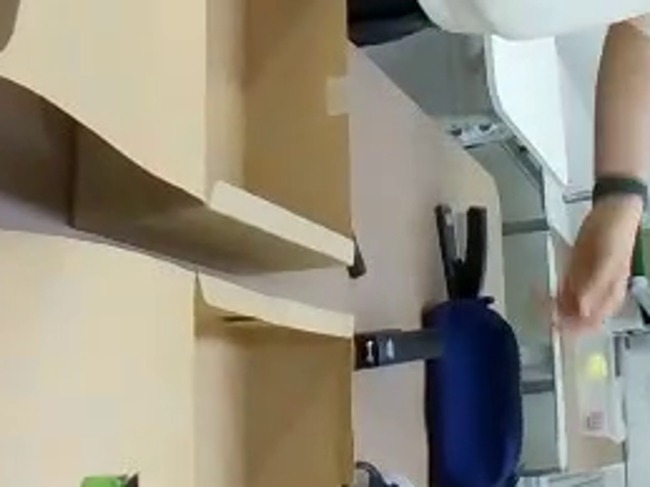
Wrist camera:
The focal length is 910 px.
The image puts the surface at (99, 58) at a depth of 329 mm.
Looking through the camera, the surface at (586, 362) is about 2150 mm away.
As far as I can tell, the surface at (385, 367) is 846 mm from the camera.
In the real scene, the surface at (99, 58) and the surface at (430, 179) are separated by 725 mm, point to point.
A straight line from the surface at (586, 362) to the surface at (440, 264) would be 1264 mm long.
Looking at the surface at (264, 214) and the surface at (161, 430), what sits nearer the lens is the surface at (161, 430).
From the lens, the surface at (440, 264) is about 1023 mm away.
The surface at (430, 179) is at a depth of 1025 mm.
